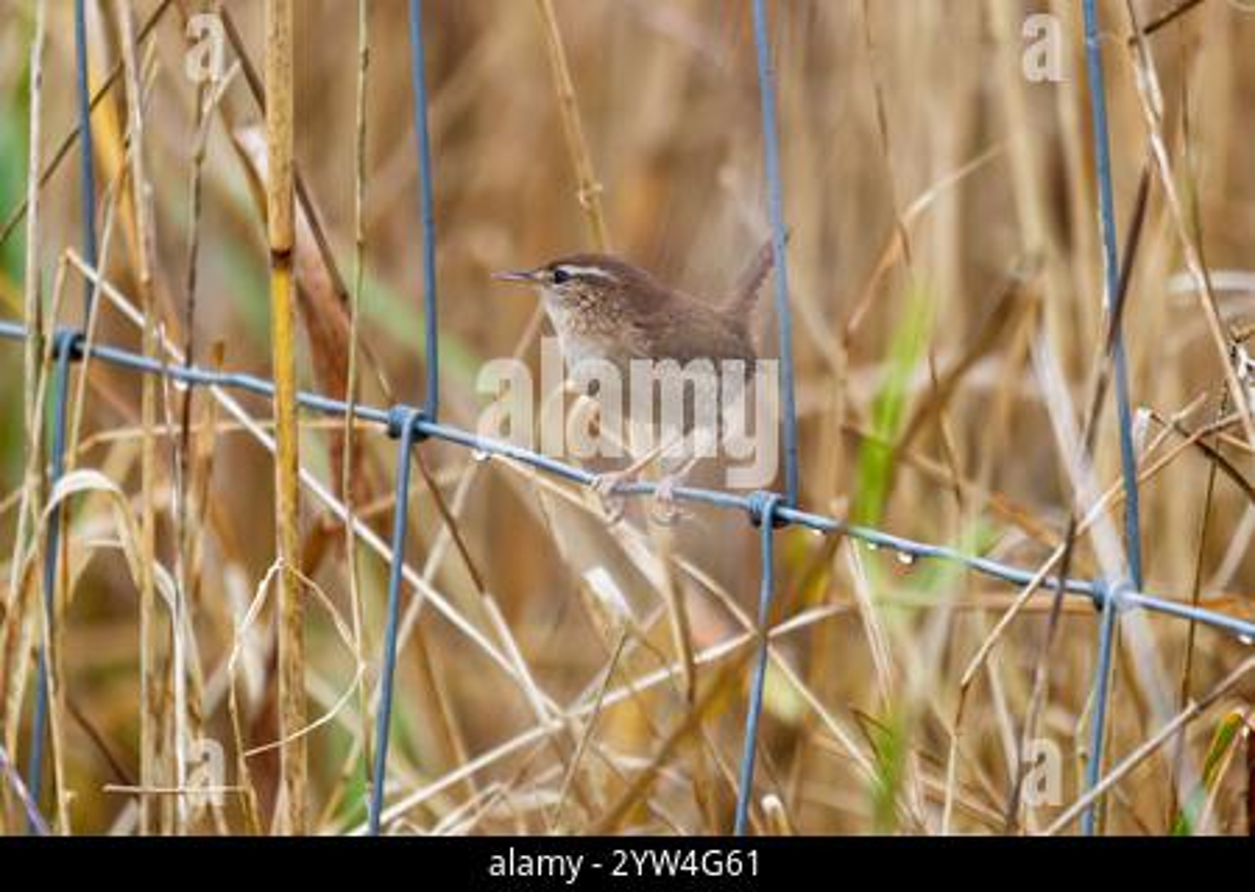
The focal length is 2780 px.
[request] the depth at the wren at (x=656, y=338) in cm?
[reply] 83.1
